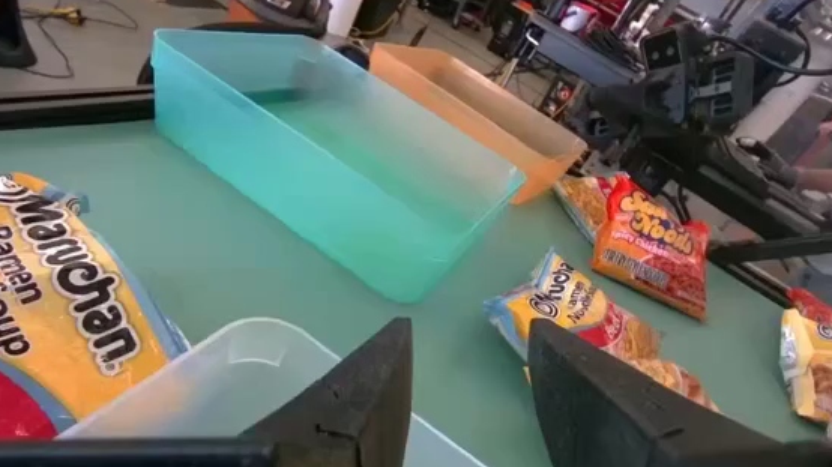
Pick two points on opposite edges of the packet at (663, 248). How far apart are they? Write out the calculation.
Real size ≈ 11.6 cm
Opposite edges: (605, 221), (704, 268)
Apparent size = √((704 - 605)² + (268 - 221)²) = 110 px
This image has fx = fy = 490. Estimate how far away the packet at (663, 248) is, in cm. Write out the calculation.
Distance from the camera = focal length × real size / apparent size = 490 × 11.6 / 110 = 51.7 cm
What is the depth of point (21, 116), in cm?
29.3
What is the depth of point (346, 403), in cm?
6.7
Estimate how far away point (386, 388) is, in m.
0.073
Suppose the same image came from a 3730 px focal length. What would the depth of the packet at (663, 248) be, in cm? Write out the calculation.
Distance from the camera = focal length × real size / apparent size = 3730 × 11.6 / 110 = 393.3 cm
